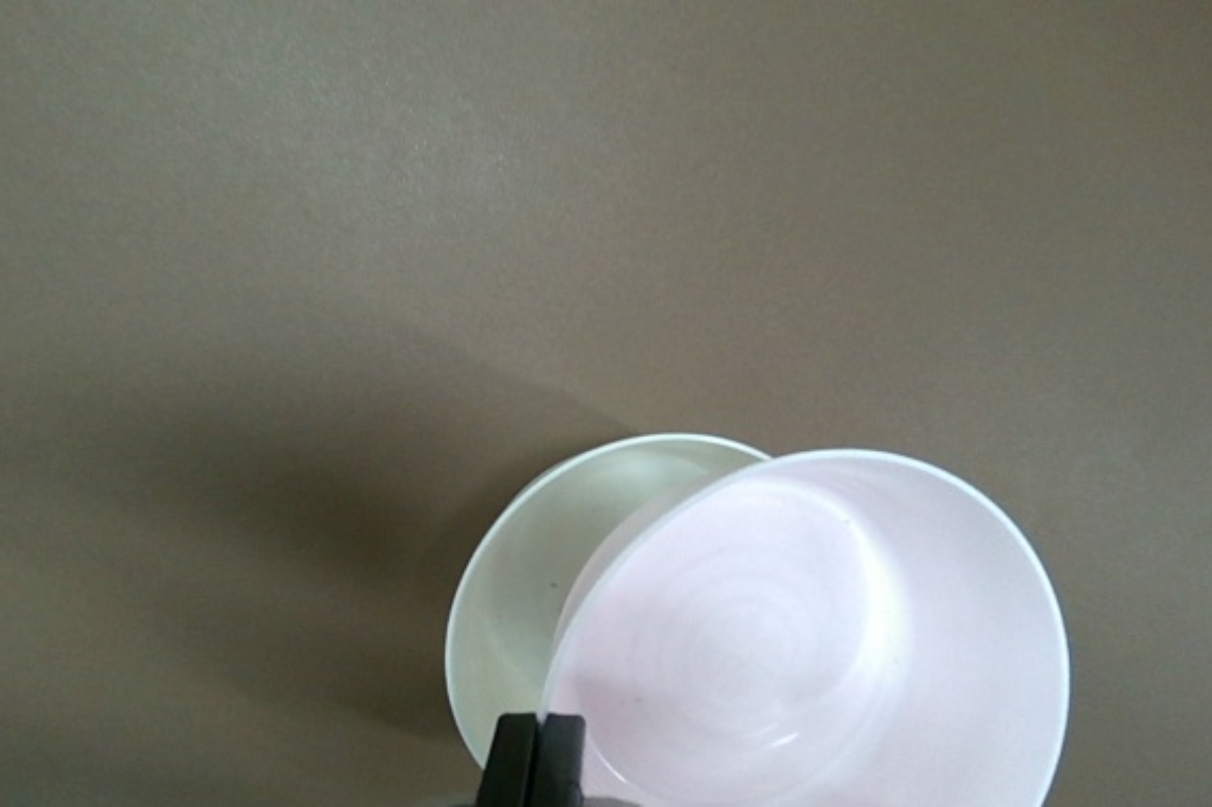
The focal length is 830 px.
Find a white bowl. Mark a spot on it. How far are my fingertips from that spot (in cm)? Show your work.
Where the fingertips would meet: at (538, 764), depth ≈ 16.4 cm
White bowl: at (542, 593), depth ≈ 24.8 cm
Ahead = object depth - fingertip depth = 24.8 - 16.4 = 8.4 cm
Right of the fingertips ≈ -0.4 cm
Down from the fingertips ≈ -2.0 cm
Total distance = √(ahead² + right² + down²) = √(8.4² + (-0.4)² + (-2.0)²) = 8.6 cm
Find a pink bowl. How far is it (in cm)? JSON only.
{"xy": [814, 667], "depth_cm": 20.4}
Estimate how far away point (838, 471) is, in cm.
17.7
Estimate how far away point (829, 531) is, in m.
0.195
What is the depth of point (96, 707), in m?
0.240
